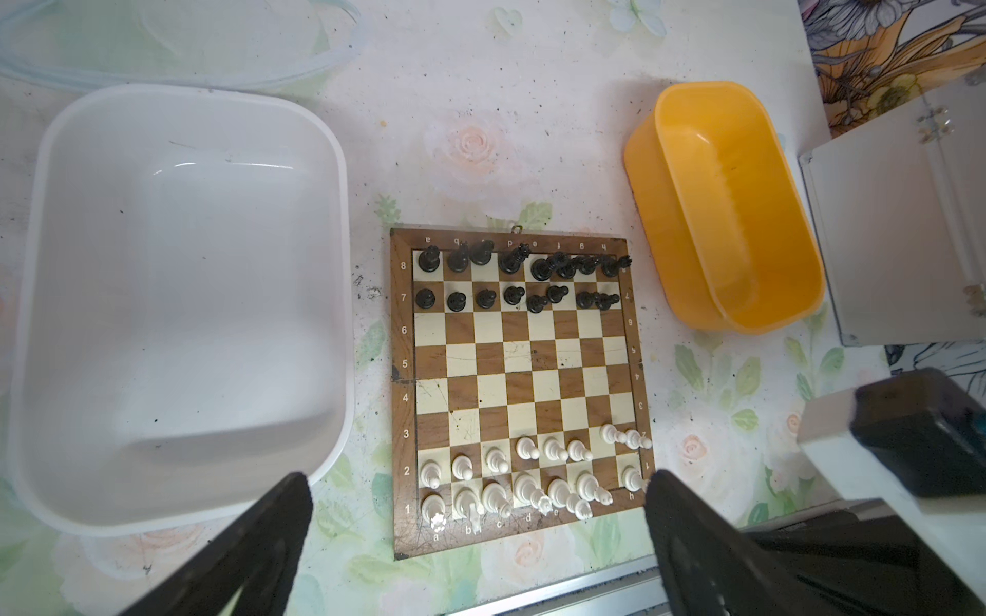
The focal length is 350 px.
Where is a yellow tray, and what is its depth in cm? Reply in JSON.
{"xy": [731, 238], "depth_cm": 42.4}
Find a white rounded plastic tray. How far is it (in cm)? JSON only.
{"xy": [183, 390], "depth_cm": 24.7}
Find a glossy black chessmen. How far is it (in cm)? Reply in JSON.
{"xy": [429, 260], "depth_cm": 28.1}
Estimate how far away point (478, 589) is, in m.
0.28
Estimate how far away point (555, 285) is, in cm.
33.1
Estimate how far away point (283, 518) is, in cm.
8.3
